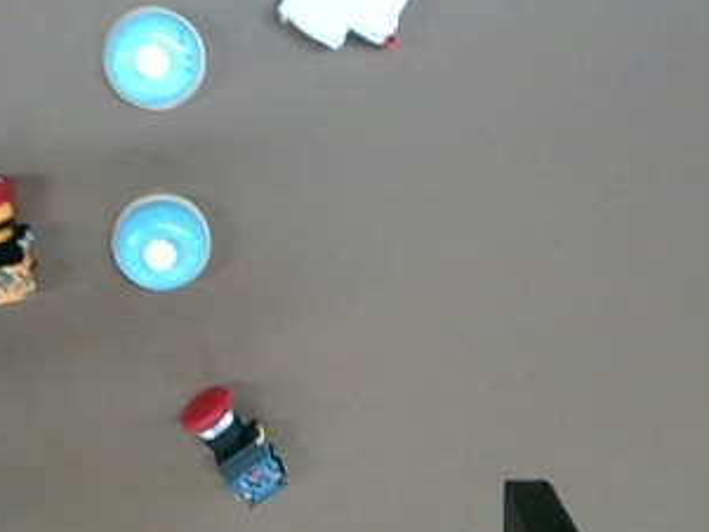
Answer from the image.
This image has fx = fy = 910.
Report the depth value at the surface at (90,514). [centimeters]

Maybe 64.7 cm.

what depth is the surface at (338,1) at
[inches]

21.6 in, roughly.

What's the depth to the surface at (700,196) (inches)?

Approximately 25.9 in.

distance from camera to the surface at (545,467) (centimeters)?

That's 69.5 cm.

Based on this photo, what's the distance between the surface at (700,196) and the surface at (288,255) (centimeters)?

About 29.5 cm.

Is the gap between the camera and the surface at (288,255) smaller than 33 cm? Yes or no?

no

